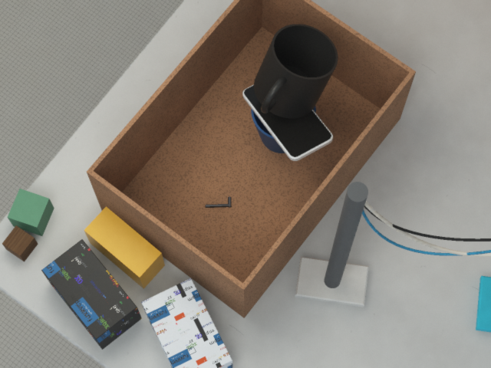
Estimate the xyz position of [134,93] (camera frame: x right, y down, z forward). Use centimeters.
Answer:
(-16.6, -13.5, 173.9)

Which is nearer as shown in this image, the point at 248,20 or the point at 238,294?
the point at 238,294

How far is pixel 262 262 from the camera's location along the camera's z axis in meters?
1.480

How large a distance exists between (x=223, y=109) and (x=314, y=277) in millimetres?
291

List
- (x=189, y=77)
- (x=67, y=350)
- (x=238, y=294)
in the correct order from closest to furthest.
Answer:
(x=238, y=294), (x=189, y=77), (x=67, y=350)

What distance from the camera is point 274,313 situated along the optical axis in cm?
163.2

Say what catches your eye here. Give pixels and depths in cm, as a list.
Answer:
- mug (300, 59): 161.2 cm

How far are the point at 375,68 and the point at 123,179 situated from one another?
39.0 cm

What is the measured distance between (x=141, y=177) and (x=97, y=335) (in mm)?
261

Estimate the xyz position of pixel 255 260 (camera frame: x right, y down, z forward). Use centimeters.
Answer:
(1.5, 10.9, 165.3)

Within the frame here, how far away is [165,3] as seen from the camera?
281.1 centimetres

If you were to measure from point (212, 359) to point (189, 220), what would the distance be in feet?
0.735

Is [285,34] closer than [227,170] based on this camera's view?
Yes

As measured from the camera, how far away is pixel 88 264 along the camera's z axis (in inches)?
62.19

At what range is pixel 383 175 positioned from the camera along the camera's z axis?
5.569 ft

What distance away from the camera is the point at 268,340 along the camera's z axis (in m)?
1.619

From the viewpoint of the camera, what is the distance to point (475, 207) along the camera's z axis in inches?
66.19

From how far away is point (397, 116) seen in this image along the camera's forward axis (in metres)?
1.677
